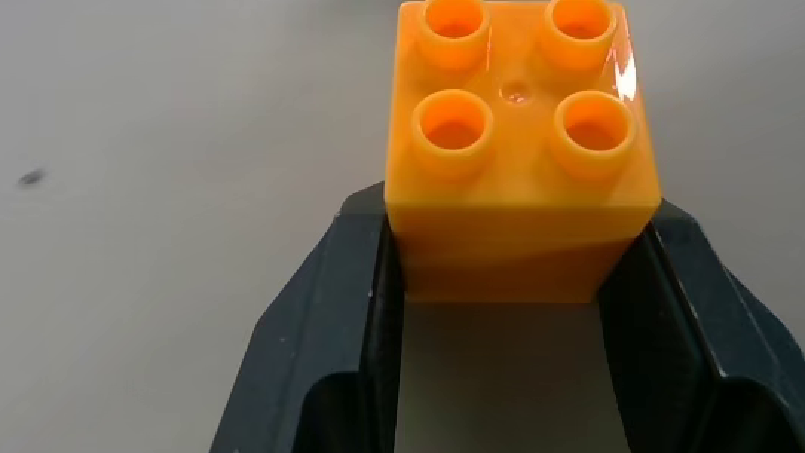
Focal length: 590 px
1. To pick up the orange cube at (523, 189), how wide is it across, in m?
0.033 meters
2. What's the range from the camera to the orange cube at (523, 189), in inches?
2.8 inches
